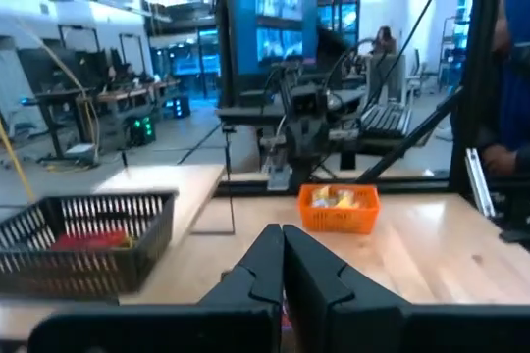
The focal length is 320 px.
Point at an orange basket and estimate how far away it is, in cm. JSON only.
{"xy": [331, 220], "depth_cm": 61.0}
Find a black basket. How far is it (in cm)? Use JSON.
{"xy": [27, 270], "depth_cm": 25.4}
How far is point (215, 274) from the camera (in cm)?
53.0
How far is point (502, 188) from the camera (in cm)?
71.6
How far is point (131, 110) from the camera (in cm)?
445.8
